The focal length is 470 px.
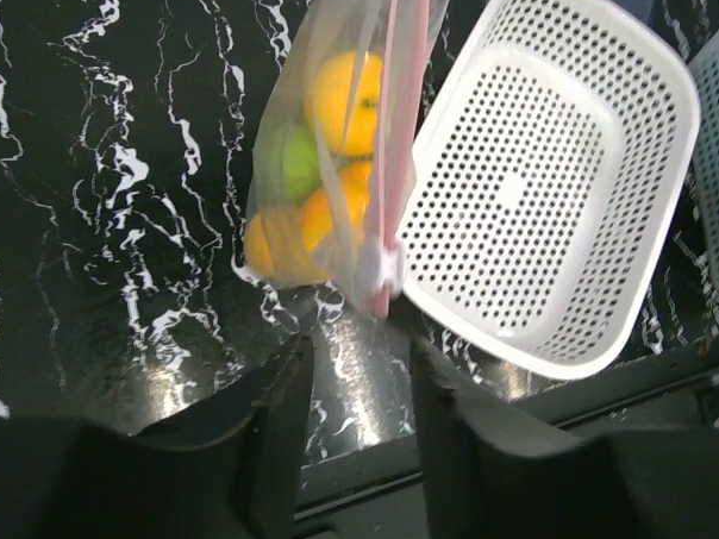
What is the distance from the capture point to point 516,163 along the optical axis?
0.489 meters

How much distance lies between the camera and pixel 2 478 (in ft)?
0.101

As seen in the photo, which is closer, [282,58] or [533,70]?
[282,58]

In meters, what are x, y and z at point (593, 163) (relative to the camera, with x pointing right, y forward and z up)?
(0.260, 0.511, 0.118)

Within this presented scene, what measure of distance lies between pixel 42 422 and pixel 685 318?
621mm

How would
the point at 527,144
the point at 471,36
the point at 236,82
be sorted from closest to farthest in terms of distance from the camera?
the point at 471,36, the point at 236,82, the point at 527,144

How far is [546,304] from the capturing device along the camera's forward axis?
0.470m

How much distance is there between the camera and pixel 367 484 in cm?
40.9

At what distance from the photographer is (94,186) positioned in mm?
398

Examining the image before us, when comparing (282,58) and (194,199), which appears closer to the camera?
(194,199)

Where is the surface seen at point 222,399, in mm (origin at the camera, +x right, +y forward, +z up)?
(-26, 89, -25)

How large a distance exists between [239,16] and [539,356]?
1.398 feet

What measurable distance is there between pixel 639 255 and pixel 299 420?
406 millimetres

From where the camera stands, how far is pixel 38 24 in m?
0.410

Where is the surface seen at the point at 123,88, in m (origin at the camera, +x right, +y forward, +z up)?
(-0.211, 0.417, 0.161)

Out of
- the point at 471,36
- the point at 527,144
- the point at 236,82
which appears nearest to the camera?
the point at 471,36

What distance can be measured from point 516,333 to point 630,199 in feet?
0.597

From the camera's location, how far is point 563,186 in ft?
1.631

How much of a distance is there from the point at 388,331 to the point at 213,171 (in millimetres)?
217

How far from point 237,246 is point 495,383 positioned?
279 mm

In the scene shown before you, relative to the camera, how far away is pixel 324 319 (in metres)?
0.423

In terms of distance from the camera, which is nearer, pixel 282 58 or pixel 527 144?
pixel 282 58

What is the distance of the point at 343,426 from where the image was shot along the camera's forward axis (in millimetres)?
412
